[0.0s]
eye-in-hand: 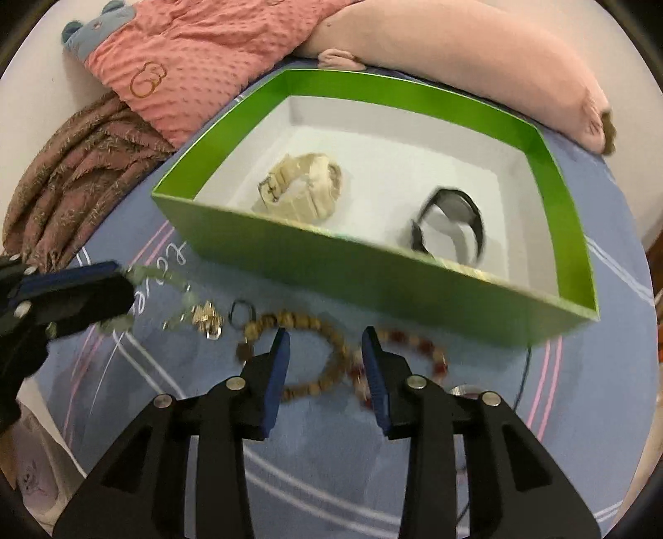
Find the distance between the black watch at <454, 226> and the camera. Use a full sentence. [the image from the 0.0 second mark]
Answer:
The black watch at <454, 226> appears at a camera distance of 0.190 meters.
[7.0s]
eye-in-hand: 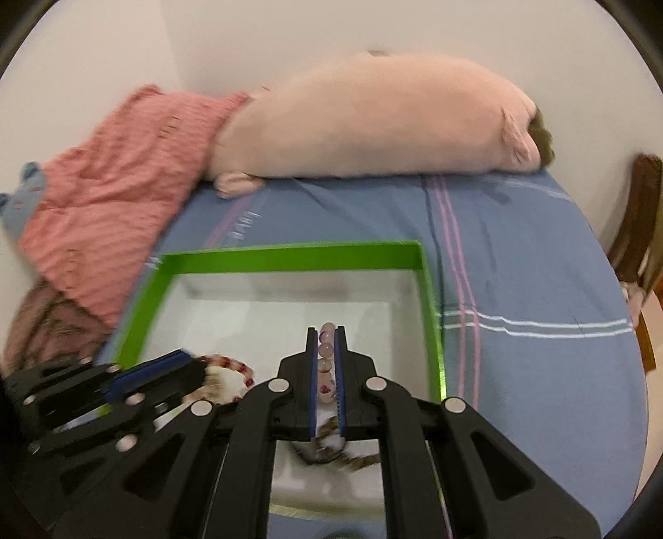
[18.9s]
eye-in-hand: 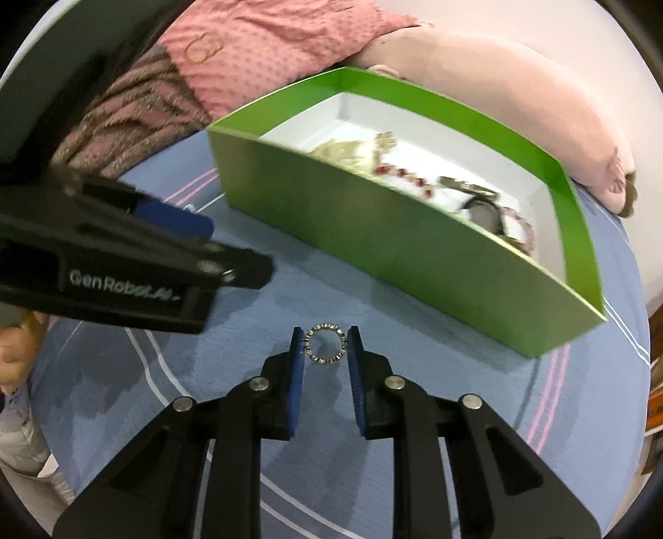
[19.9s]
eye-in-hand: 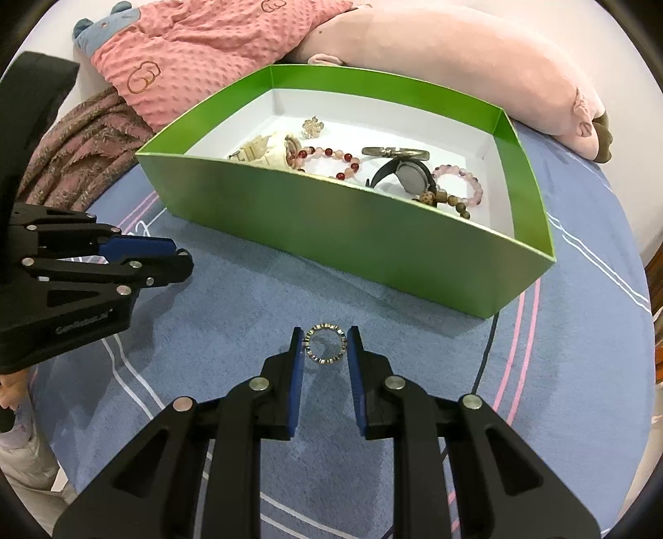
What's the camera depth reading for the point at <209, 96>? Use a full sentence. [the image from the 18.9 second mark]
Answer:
Judging by eye, the point at <209, 96> is 0.241 meters from the camera.
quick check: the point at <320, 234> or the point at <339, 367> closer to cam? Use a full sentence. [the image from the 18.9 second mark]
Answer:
Of the point at <320, 234> and the point at <339, 367>, the one in front from the camera's view is the point at <339, 367>.
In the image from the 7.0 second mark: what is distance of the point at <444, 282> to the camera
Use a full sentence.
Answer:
The z-distance from the camera to the point at <444, 282> is 0.251 meters.
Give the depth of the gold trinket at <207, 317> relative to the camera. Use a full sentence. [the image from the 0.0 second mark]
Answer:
The distance between the camera and the gold trinket at <207, 317> comes out to 0.153 meters.
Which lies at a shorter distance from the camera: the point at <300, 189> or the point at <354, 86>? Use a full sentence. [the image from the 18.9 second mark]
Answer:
Measured from the camera, the closer of the point at <300, 189> and the point at <354, 86> is the point at <300, 189>.
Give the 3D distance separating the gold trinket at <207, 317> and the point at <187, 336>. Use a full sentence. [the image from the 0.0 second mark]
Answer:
The segment joining the gold trinket at <207, 317> and the point at <187, 336> has a length of 0.026 meters.
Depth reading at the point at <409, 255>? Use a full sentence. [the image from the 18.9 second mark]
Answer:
From the lens, the point at <409, 255> is about 0.133 meters away.
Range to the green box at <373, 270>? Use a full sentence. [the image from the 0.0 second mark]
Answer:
Measured from the camera, the green box at <373, 270> is 0.116 meters away.
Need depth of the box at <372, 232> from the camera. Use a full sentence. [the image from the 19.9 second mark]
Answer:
Looking through the camera, the box at <372, 232> is about 0.122 meters away.
